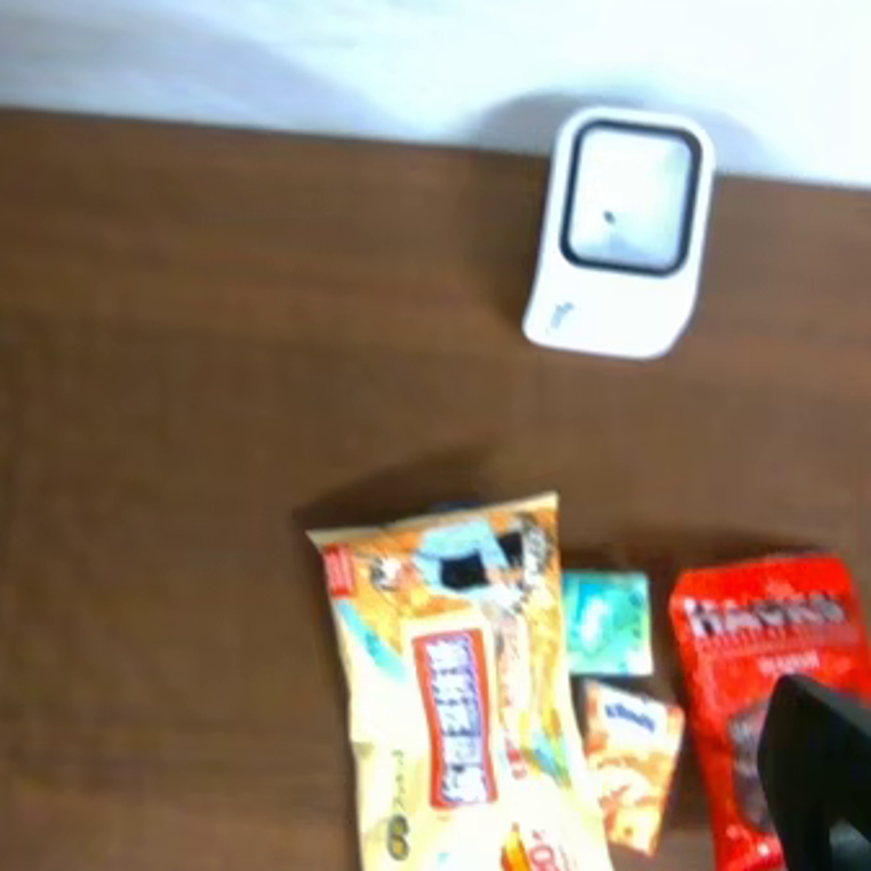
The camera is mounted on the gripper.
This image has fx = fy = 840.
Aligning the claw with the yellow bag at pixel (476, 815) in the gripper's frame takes 5.8 centimetres to the right and 27.7 centimetres down.
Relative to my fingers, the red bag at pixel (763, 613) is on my right.
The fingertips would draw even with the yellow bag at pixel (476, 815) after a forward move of 21.4 centimetres.
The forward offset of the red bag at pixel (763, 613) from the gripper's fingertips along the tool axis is 29.3 centimetres.
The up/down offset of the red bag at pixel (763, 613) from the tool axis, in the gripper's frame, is 21.6 centimetres down.
